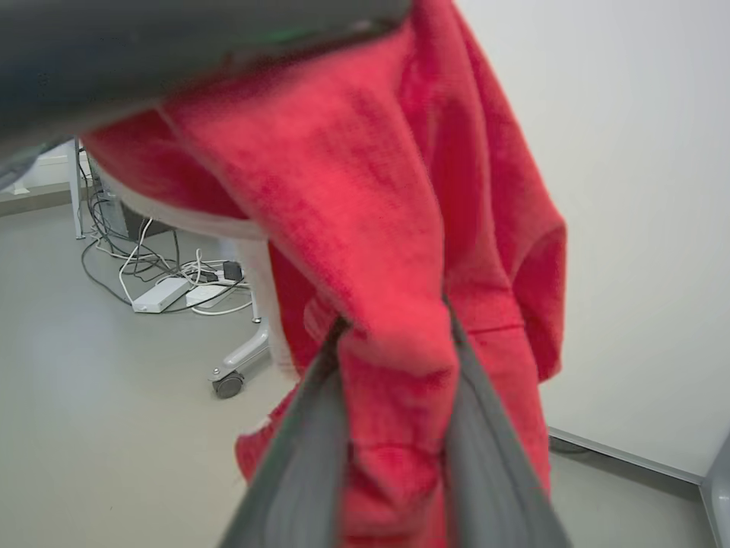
What's the z-distance of the floor at (30, 396) from the camera? Round it.
Approximately 0.89 m
Find the distance between the spot at pixel (712, 265) and the camera. Round it.
Approximately 0.46 m
Give me the depth of the white partition at (675, 191). Round it.
Approximately 0.46 m
Less than 0.3 m from the camera: is that where the spot at pixel (572, 510) is? True or false?
False
The spot at pixel (224, 329) further away than the spot at pixel (26, 457)? True or false?
True
The spot at pixel (680, 133) is how far from the camera? Round it.
Approximately 0.44 m
